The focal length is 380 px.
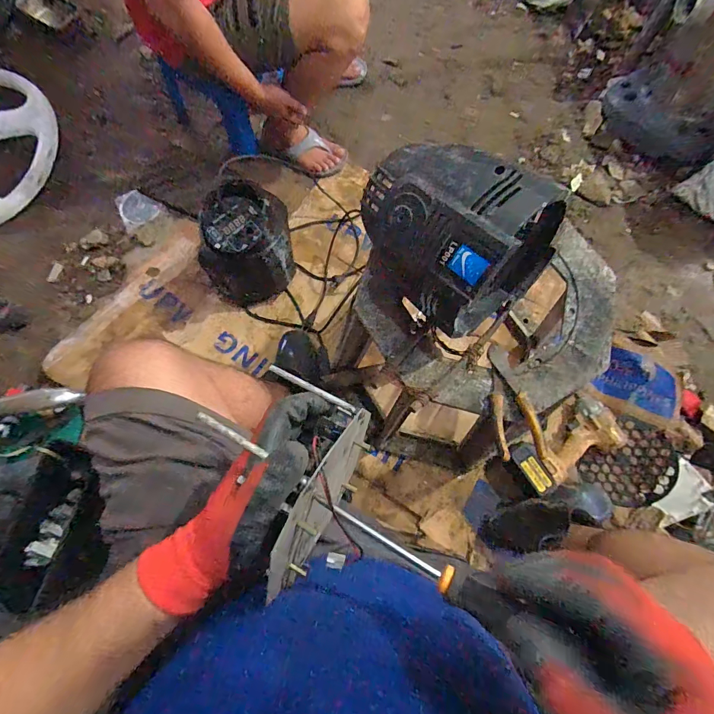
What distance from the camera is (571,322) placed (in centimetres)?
58.2

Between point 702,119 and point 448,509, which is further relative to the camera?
point 702,119

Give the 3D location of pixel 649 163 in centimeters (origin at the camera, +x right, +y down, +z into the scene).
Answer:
(84.4, -55.8, 109.1)

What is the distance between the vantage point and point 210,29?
769mm

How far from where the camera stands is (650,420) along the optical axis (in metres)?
0.821

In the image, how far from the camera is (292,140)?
104.4cm

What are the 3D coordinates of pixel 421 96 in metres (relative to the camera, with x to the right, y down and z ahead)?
(0.203, -0.813, 1.183)

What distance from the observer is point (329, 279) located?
0.978 m

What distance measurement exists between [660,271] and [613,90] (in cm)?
59.7

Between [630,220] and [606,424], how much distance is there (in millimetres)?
639

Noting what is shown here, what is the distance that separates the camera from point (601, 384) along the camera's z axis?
0.884 metres

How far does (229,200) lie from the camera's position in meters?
0.748

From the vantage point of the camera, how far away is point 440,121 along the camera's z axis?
1.181 m

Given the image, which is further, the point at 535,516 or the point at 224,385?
the point at 535,516

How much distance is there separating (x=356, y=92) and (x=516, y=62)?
53.7 cm

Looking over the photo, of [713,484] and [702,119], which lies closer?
[713,484]

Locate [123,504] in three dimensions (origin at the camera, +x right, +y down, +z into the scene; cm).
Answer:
(-24.1, 15.2, 39.1)

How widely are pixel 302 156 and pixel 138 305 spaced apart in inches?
23.69

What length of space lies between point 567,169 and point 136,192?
4.171ft

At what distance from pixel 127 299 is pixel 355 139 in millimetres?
864

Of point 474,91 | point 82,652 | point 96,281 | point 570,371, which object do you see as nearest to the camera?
point 82,652

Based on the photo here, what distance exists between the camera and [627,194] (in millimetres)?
1106

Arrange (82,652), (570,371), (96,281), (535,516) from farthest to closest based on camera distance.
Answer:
(96,281) > (535,516) > (570,371) > (82,652)
